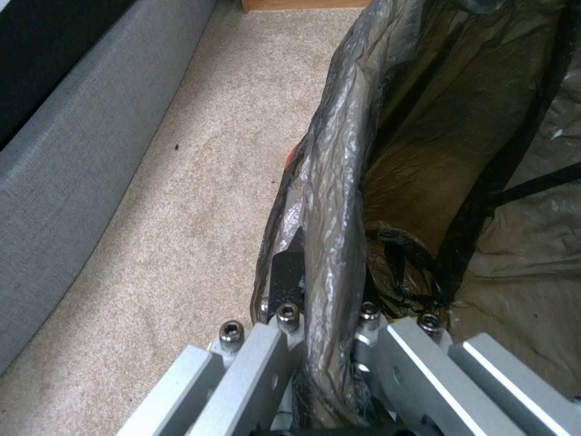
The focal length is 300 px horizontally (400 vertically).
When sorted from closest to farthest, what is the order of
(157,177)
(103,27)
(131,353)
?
(131,353) → (103,27) → (157,177)

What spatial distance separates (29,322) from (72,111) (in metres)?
0.296

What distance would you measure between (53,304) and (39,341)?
5.5 centimetres

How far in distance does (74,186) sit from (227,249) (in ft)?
1.002

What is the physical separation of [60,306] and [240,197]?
388 mm

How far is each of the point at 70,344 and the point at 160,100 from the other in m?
0.475

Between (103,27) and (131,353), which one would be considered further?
(103,27)

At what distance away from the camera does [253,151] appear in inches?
27.22

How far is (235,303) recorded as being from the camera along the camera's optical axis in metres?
0.528

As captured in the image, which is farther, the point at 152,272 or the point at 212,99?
the point at 212,99

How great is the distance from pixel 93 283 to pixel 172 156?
27.5 centimetres

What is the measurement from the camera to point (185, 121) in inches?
30.47

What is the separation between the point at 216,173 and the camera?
0.677 metres

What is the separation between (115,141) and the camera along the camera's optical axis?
2.117ft

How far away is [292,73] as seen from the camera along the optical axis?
0.795 m

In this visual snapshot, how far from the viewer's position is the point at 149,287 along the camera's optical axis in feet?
1.837

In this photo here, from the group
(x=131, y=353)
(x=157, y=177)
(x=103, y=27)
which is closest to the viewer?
(x=131, y=353)

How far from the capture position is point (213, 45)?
91.0cm

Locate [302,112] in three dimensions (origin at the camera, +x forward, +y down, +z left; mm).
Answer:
(720, -199, -37)

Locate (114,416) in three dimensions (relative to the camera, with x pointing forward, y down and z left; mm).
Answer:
(465, 234, 275)

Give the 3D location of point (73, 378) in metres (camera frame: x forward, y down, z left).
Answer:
(0.505, 0.206, 0.371)

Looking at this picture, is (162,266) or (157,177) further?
(157,177)

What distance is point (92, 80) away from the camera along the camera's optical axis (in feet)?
1.872
